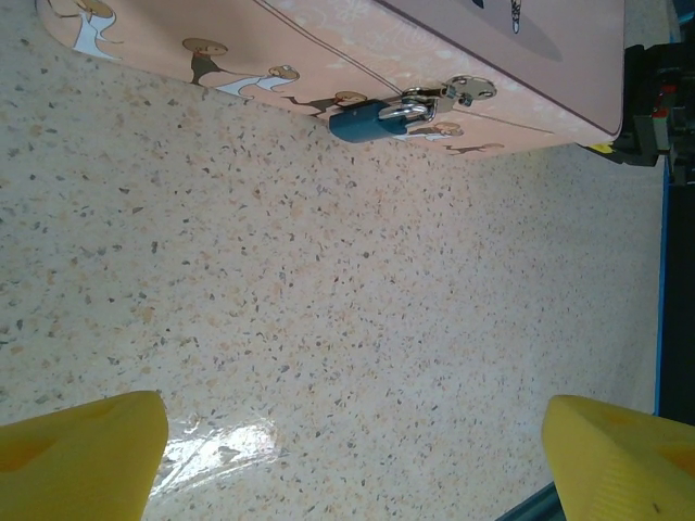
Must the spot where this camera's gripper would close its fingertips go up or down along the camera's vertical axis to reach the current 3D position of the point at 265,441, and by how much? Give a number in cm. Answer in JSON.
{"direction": "down", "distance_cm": 4.5}

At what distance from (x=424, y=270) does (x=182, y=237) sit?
14.1 cm

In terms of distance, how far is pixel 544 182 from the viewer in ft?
1.14

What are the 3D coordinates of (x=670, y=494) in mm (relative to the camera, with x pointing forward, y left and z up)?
(58, -45, -32)

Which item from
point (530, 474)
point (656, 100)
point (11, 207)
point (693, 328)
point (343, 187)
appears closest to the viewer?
point (11, 207)

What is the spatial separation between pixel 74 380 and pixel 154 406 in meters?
0.07

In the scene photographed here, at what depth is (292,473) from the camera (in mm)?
192

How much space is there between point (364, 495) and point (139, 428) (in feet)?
0.56

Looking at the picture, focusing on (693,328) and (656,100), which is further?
(693,328)

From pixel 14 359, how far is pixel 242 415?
0.272ft

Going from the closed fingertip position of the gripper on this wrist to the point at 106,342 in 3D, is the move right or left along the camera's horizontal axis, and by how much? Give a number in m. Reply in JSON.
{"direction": "left", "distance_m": 0.083}

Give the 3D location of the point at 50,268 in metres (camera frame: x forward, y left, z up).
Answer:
(0.132, 0.094, -0.003)

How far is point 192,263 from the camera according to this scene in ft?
0.53

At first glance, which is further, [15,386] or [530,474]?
[530,474]

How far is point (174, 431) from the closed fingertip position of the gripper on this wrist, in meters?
0.10

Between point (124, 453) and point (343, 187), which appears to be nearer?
point (124, 453)

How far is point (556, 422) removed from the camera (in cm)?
8.8

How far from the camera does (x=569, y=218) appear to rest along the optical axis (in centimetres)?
37.9

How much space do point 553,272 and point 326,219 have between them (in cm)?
24.6

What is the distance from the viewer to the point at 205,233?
16.5 centimetres

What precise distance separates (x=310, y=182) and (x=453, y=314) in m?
0.13

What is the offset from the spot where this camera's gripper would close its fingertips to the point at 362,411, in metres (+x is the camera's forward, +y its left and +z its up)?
(0.126, -0.006, -0.045)

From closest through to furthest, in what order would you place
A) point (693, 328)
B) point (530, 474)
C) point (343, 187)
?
point (343, 187) → point (530, 474) → point (693, 328)

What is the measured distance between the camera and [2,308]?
12.5 centimetres

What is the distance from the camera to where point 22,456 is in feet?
0.23

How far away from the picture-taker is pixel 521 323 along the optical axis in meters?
0.33

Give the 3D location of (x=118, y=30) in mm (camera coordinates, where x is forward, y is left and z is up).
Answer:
(122, 67, 67)
